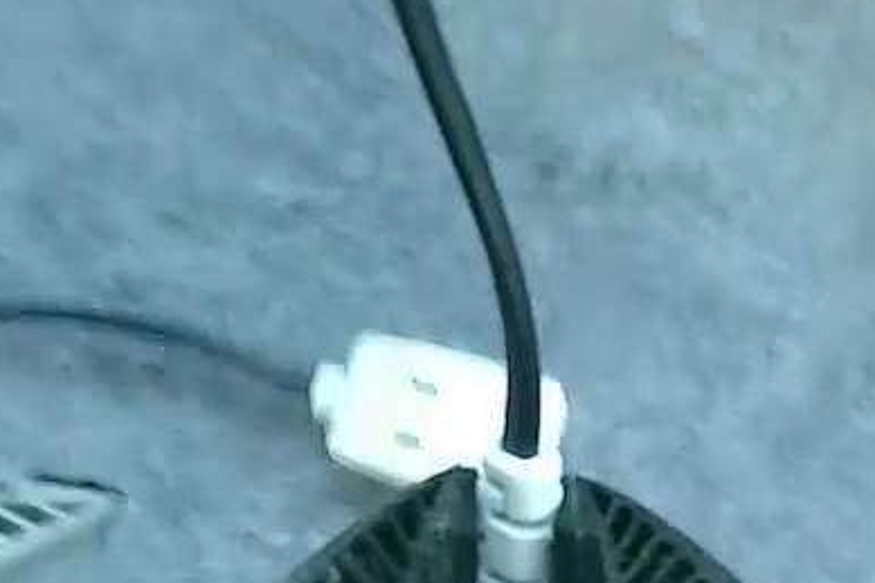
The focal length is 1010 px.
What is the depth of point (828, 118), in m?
0.248
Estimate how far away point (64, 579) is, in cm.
23.6
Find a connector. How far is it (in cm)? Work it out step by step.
Position in the image: (412, 410)
Endpoints: (391, 484), (419, 343)
Size in pixels = sqrt((419 - 391)**2 + (484 - 343)**2) = 144 px
Actual size ~ 3.1 cm
Distance = focal length * actual size / size in pixels = 1010 * 3.1 / 144 = 21.7 cm
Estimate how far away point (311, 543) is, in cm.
23.6
